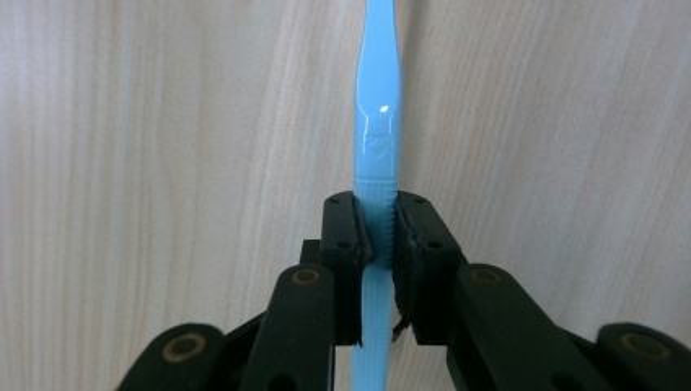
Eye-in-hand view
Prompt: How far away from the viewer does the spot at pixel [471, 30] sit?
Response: 12.1 cm

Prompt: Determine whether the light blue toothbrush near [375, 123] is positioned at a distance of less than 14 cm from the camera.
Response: yep

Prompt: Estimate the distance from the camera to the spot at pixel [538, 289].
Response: 13.5 cm

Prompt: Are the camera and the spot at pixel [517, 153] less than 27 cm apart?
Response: yep

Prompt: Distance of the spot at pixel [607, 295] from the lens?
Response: 13.3 cm

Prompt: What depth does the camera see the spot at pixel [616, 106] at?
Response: 12.0 cm

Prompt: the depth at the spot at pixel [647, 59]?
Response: 11.6 cm

